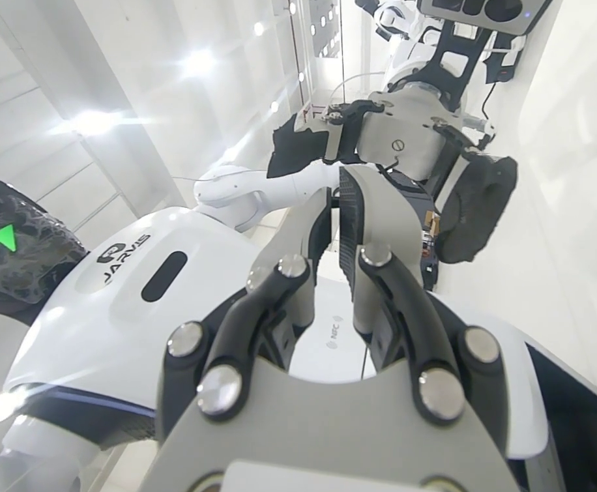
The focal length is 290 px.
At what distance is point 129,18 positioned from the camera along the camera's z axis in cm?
356.0

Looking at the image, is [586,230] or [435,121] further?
[586,230]

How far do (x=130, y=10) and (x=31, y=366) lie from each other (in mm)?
4917

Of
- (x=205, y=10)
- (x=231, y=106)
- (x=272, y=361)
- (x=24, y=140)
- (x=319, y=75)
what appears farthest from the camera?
(x=319, y=75)

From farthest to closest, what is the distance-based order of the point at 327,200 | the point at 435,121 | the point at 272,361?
the point at 435,121
the point at 327,200
the point at 272,361

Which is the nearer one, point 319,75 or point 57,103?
point 57,103

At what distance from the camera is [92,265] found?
0.420 metres

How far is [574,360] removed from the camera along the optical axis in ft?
4.394

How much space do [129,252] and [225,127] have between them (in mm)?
5551

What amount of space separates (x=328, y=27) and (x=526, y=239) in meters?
6.697

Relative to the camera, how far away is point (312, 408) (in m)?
0.065

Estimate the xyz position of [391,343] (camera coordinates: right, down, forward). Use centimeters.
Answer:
(2.5, 2.4, 8.0)

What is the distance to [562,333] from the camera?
58.15 inches

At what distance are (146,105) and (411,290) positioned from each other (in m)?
5.071

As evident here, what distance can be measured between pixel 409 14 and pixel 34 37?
386.3 centimetres

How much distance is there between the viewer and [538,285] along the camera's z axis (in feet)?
5.631

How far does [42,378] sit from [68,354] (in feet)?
0.105

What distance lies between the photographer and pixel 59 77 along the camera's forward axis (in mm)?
3331

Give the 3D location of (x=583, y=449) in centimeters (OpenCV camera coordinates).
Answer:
(47.5, 32.9, 50.7)

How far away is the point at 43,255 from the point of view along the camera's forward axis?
510mm

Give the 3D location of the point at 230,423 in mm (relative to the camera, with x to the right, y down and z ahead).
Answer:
(-12, 32, 66)

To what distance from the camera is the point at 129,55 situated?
3730 millimetres

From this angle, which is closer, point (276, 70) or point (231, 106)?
point (231, 106)
